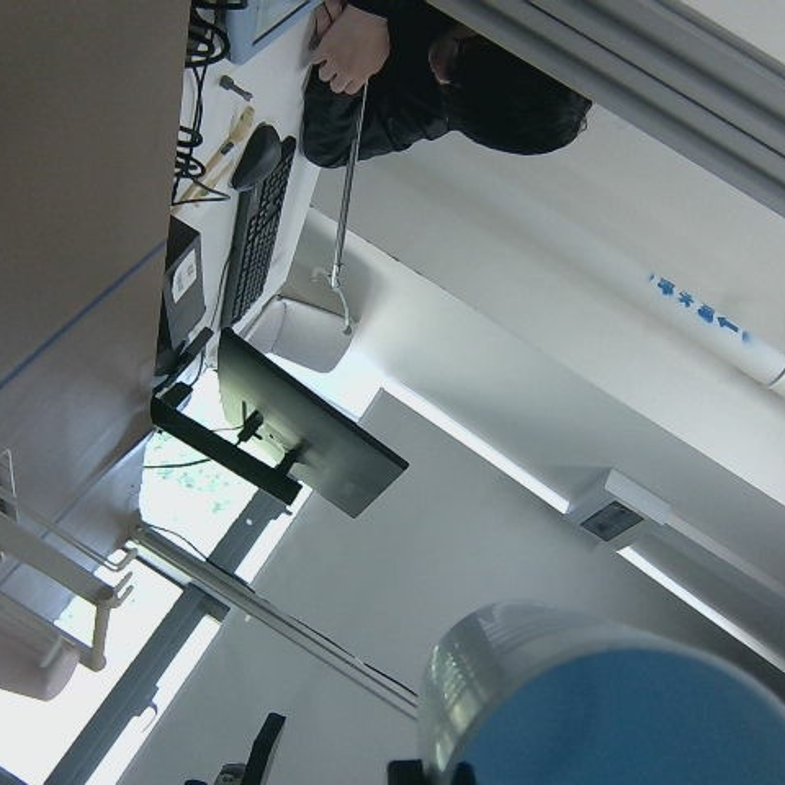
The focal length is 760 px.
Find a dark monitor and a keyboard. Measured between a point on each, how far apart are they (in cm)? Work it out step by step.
Dark monitor: at (300, 432), depth ≈ 115.8 cm
Keyboard: at (260, 205), depth ≈ 126.2 cm
Gap across the image ≈ 38.0 cm
Depth gap = 126.2 - 115.8 = 10.4 cm
Distance = √(gap across the image² + depth gap²) = √(38.0² + 10.4²) = 39.4 cm
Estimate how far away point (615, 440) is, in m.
2.511
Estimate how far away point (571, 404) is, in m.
2.495
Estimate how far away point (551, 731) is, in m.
0.224
